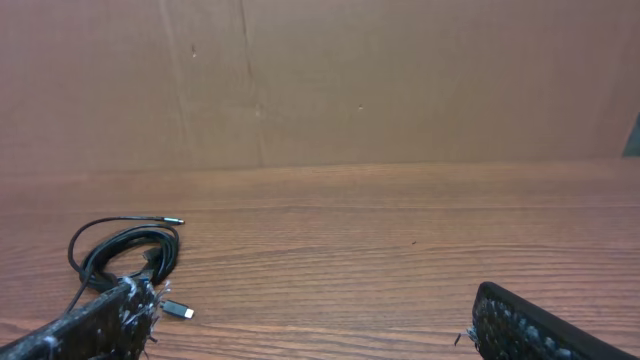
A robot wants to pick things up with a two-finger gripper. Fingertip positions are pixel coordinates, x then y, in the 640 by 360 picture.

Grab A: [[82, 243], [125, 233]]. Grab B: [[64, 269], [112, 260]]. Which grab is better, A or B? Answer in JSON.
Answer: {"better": "B", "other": "off_balance"}

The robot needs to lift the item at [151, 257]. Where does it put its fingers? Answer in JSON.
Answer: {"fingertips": [[64, 276], [111, 264]]}

